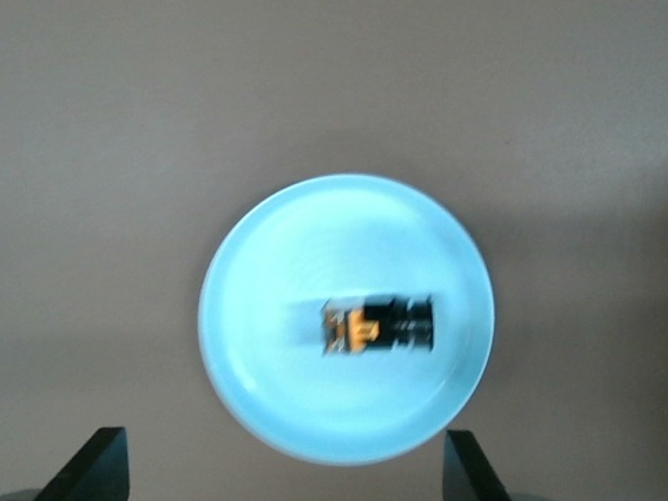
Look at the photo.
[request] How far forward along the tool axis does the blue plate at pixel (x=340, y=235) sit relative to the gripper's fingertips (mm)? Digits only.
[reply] 187
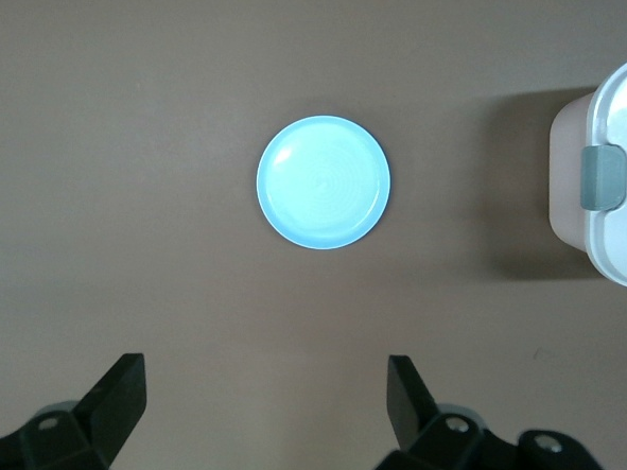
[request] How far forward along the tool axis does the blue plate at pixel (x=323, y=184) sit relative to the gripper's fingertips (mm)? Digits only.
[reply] 430
